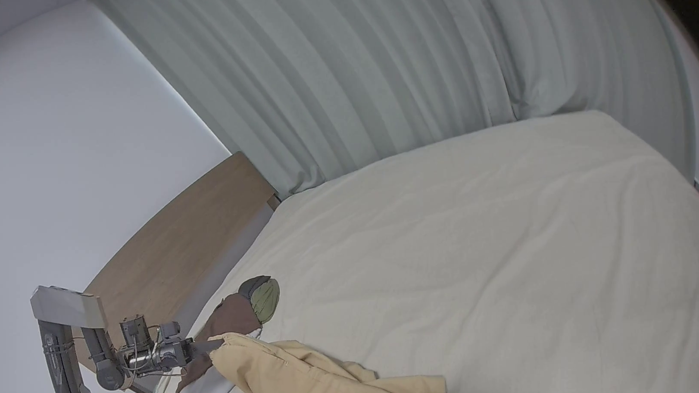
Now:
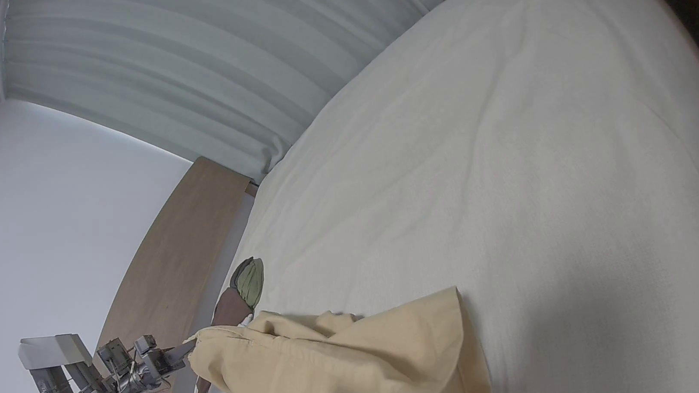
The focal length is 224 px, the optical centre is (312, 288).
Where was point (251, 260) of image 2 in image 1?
[268, 278]
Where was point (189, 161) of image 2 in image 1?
[228, 151]
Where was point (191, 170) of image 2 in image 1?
[228, 162]
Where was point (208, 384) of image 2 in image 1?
[198, 375]
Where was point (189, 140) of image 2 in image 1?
[237, 132]
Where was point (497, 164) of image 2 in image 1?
[488, 316]
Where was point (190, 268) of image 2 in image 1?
[195, 255]
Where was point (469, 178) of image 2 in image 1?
[469, 316]
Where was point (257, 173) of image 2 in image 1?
[284, 189]
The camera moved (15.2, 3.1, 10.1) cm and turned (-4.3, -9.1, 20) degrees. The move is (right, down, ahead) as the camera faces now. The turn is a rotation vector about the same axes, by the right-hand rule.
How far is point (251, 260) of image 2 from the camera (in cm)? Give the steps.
In image 1: (268, 278)
Lens distortion: small
Without the rotation = (268, 278) rotated by (4.3, 9.1, -20) degrees = (300, 271)
Disparity in x = 300 - 251 = 49 px
Pixels from centre = 300 - 312 = -12 px
Depth = (focal length × move right - pixels from centre × move ahead) / disparity = (224 × 15.2 - (-12) × 10.1) / 49 = (3404.8 - (-121.2)) / 49 = 3526 / 49 = 72.0 cm
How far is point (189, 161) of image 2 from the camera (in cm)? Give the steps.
In image 1: (228, 151)
Lens distortion: too large to triangulate
Estimated depth ≈ 127.3 cm
